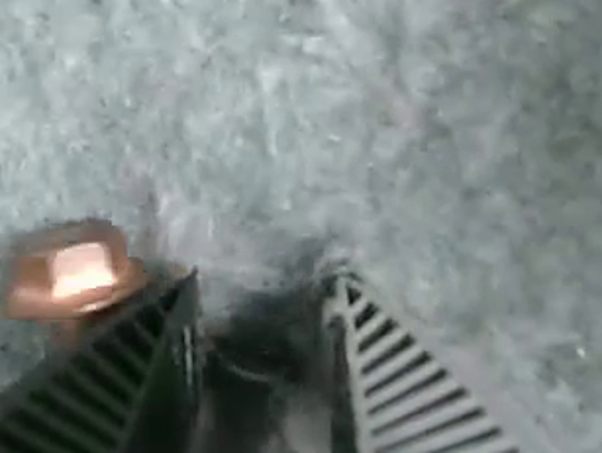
From the viewpoint of this photo, pixel [348, 287] is one hundred sixteen millimetres away.
The distance between the lens and pixel [436, 371] is one hundred one millimetres.
Measured from the camera, pixel [234, 38] is one hundred fourteen millimetres away.
The distance between the lens and pixel [338, 61] is one hundred fourteen millimetres.
The depth at pixel [12, 197] is one hundred twenty-six millimetres.
The estimated distance from pixel [140, 232] to pixel [348, 287] is thirty-one millimetres.
